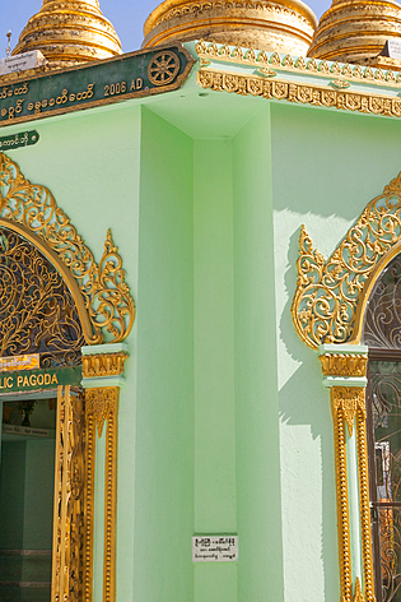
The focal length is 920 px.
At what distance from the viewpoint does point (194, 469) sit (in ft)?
16.8

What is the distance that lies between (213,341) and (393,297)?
1.04 metres

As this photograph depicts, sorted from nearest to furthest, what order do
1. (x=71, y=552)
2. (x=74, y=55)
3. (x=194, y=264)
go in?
(x=71, y=552)
(x=194, y=264)
(x=74, y=55)

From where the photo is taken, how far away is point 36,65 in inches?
279

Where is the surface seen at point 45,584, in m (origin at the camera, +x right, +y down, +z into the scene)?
(-1.37, 2.50, 8.33)

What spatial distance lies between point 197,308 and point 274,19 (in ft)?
7.15

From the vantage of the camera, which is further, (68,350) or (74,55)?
(74,55)

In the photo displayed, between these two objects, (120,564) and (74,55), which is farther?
(74,55)

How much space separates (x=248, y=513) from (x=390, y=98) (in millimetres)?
2339

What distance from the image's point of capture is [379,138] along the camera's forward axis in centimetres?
503

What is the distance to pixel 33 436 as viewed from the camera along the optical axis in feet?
27.9

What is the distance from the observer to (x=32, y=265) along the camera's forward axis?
16.7 feet

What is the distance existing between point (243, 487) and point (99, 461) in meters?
0.83

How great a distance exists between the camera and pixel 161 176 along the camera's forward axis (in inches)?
198

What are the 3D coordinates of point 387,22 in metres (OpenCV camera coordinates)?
(1.50, -2.23, 7.26)

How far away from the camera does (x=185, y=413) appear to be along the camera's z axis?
5089mm

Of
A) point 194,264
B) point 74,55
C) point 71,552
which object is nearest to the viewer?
point 71,552

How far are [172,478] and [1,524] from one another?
4.04 meters

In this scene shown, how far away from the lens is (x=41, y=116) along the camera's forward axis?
197 inches

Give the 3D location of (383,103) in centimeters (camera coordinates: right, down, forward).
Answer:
(99, -107, 493)

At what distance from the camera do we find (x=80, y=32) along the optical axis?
764 cm

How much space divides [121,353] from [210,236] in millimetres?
1056
